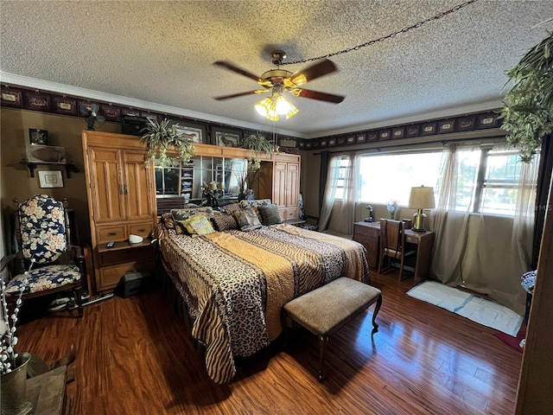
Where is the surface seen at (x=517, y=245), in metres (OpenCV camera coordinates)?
(2.98, 0.48, 2.77)

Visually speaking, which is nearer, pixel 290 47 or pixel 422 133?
pixel 290 47

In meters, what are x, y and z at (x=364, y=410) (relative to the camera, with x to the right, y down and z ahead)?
(0.58, 1.35, 1.49)

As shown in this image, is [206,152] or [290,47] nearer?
[290,47]

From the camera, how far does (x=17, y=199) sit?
2596 mm

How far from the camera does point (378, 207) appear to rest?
14.0 ft

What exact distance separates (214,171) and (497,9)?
11.3ft

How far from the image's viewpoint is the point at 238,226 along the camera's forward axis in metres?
3.34

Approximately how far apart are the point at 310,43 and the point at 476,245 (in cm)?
343

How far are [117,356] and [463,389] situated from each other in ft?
8.92

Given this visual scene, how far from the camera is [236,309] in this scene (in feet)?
5.54

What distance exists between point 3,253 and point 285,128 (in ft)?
14.9

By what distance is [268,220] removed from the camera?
366 centimetres

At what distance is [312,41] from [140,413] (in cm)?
286

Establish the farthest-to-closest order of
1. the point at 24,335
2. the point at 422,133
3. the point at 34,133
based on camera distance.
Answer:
the point at 422,133 > the point at 34,133 > the point at 24,335

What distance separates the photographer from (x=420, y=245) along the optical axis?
3.19 metres

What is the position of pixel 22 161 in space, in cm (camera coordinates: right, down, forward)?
(-295, -54, 259)

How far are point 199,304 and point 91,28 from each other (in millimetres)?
2188

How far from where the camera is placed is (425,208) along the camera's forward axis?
3.27 m

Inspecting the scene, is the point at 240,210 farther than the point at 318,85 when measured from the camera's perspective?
Yes

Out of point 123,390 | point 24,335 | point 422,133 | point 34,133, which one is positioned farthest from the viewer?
point 422,133

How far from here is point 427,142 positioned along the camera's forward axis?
3562mm

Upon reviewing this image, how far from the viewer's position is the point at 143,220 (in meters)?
3.06
